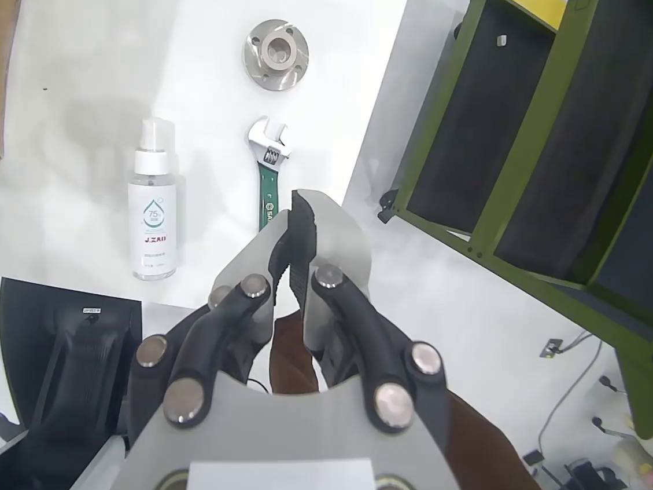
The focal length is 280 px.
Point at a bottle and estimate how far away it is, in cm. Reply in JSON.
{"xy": [152, 191], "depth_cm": 23.3}
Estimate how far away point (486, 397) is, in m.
1.387
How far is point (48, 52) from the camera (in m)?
0.218
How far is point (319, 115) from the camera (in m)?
0.264
